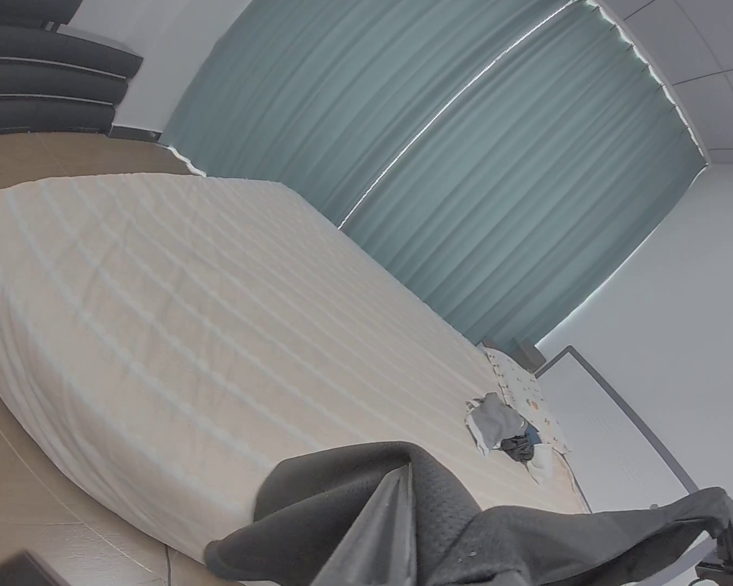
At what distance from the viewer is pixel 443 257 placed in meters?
1.884

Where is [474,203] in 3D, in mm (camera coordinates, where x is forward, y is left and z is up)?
(1738, -689, 601)

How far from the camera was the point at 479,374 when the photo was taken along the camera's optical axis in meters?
1.255

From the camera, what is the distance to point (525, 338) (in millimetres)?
1972

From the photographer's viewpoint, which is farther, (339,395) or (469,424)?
(469,424)

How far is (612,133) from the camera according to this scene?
138.5 centimetres

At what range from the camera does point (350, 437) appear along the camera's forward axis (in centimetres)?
47.1

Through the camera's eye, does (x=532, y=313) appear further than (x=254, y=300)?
Yes

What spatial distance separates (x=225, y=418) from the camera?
357mm

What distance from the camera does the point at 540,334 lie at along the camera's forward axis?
6.373 feet

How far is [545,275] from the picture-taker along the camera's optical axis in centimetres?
179.5

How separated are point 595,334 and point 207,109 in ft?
10.299

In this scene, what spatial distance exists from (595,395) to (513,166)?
58.66 inches

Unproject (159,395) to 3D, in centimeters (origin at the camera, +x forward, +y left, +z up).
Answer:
(31.9, 27.5, -12.3)

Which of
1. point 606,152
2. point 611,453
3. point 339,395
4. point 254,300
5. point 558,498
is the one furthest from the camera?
point 606,152

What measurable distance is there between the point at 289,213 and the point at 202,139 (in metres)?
1.369

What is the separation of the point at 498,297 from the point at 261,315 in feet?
5.791

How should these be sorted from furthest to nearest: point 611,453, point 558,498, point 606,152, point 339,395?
point 606,152 → point 611,453 → point 558,498 → point 339,395

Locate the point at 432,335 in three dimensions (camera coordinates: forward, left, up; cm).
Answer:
(126.0, -30.2, -19.4)

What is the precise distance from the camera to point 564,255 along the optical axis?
1.721 meters

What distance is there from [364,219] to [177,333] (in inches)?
63.27

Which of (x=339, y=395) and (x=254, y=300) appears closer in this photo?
(x=339, y=395)

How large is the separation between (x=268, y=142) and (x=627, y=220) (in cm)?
262.3
